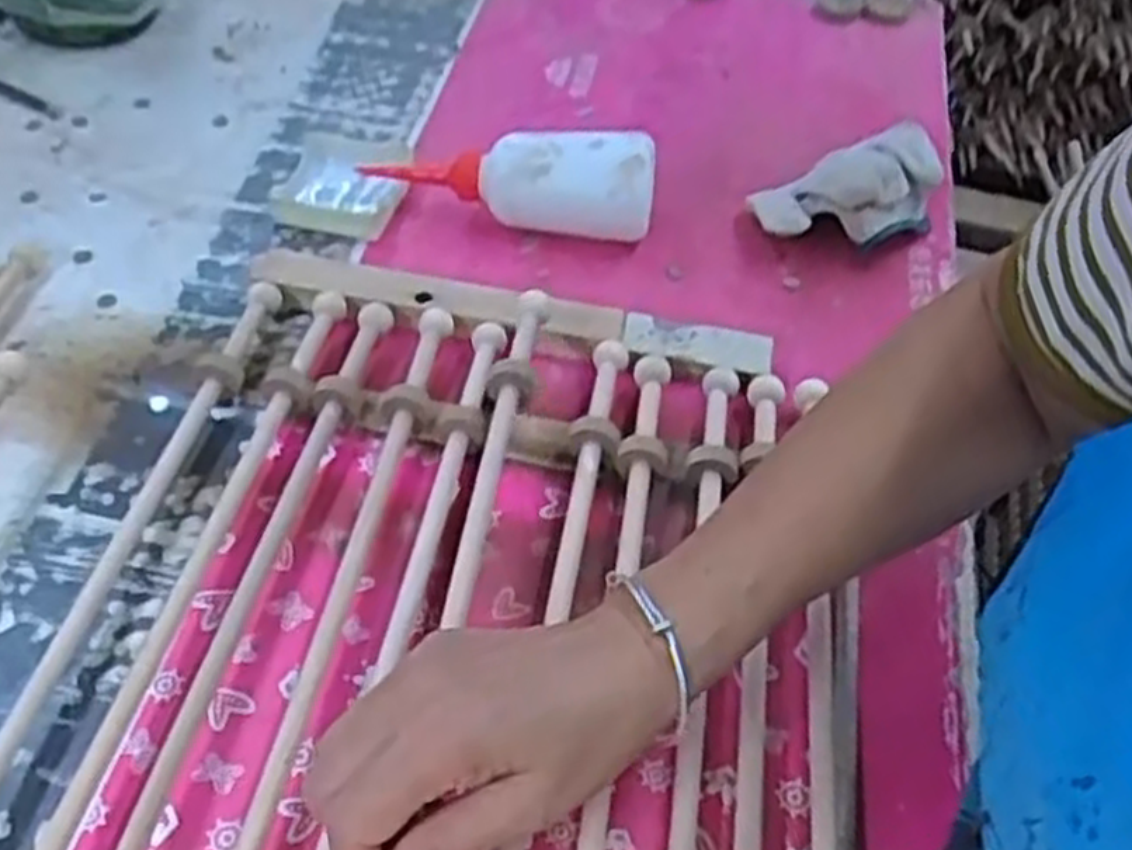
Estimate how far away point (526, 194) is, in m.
0.661
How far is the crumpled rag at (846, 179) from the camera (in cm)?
70.1
